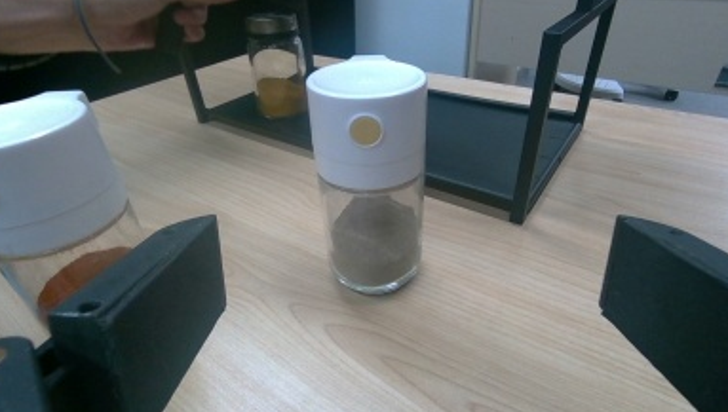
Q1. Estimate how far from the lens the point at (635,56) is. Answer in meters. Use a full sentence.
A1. The point at (635,56) lies at roughly 1.396 meters from the camera.

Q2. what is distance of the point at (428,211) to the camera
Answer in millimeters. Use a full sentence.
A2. The point at (428,211) sits 358 millimeters from the camera.

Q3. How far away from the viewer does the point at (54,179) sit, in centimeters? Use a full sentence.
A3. Measured from the camera, the point at (54,179) is 17.9 centimeters away.

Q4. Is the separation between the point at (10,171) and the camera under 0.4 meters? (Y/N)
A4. Y

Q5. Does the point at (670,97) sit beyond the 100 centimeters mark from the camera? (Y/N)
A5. Y

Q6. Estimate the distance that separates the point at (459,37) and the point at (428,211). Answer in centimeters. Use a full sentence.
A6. The vector from the point at (459,37) to the point at (428,211) has a length of 173.9 centimeters.

